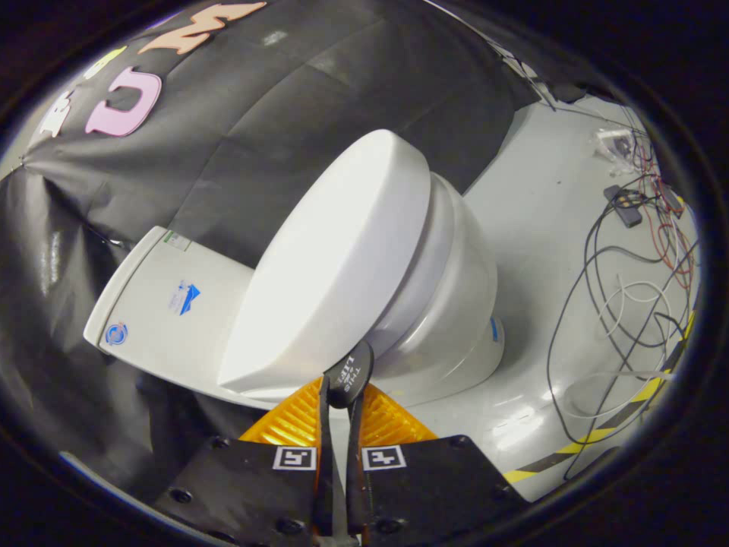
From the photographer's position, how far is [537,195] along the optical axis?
523 millimetres

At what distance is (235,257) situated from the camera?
2.336ft

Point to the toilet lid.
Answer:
(329, 257)

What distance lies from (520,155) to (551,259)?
0.443 m

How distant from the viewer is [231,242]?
0.675 meters

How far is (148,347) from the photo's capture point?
0.945 feet

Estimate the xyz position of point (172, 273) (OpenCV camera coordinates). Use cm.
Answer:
(-38.7, -0.6, 39.7)

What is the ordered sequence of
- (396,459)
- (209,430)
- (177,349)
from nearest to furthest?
1. (396,459)
2. (177,349)
3. (209,430)

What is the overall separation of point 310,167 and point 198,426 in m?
0.818

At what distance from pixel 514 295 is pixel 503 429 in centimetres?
32.0

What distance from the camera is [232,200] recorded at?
597mm

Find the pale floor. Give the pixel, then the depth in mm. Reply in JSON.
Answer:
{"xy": [534, 227], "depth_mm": 502}

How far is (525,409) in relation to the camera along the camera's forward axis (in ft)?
1.052

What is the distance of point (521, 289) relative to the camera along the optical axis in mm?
468

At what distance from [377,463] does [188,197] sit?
0.776 meters

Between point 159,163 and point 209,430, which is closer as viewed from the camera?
point 209,430

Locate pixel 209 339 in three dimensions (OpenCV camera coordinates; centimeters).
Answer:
(-28.6, 14.1, 38.4)

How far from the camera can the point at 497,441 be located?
1.024 ft

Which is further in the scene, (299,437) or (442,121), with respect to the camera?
(442,121)
